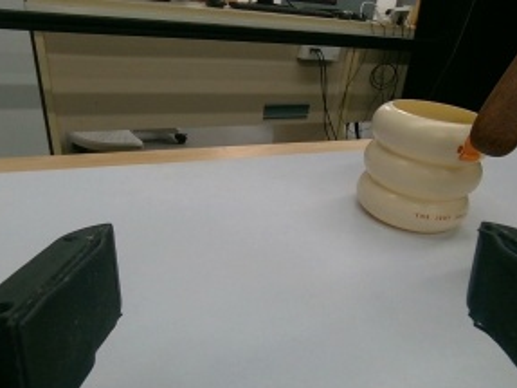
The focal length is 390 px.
Would the robot find the cup narrow enough for its fingers, which open to 20 centimetres? Answer yes or no.
Yes
Which way does the cup need to move, left or right, to be horizontally centred in the photo?
Left
